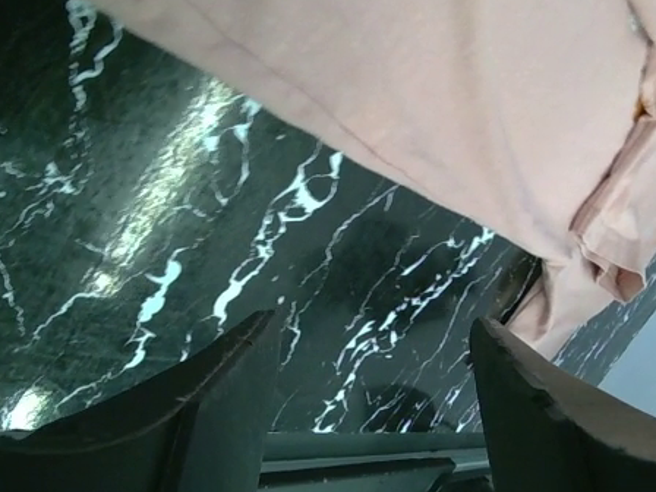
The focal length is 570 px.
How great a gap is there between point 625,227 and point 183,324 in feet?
1.277

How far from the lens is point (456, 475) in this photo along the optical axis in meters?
0.585

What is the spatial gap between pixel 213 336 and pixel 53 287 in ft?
0.253

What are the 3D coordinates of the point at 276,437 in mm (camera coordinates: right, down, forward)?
(-30, 113, 341)

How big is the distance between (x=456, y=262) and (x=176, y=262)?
0.627ft

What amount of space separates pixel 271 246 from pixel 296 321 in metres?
0.055

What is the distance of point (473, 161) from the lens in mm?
302

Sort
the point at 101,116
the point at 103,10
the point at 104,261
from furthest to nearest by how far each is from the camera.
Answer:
1. the point at 104,261
2. the point at 101,116
3. the point at 103,10

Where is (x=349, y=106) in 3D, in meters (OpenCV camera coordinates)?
(0.009, -0.057, 0.232)

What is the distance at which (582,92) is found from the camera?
0.335 meters

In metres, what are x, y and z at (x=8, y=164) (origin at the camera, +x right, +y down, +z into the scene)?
(-0.092, -0.024, 0.174)

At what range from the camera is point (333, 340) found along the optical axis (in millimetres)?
322

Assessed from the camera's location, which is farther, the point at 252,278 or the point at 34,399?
the point at 252,278

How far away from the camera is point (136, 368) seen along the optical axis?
0.807 feet

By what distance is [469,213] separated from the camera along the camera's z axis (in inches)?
12.84

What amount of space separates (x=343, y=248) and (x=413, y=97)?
0.264ft

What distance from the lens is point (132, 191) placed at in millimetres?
201

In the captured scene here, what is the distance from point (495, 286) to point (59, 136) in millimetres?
317

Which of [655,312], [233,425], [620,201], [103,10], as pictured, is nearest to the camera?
[233,425]

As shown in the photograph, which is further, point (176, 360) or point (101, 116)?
point (176, 360)

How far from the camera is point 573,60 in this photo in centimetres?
31.0

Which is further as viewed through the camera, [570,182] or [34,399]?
[570,182]

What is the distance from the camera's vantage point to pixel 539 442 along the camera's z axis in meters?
0.086
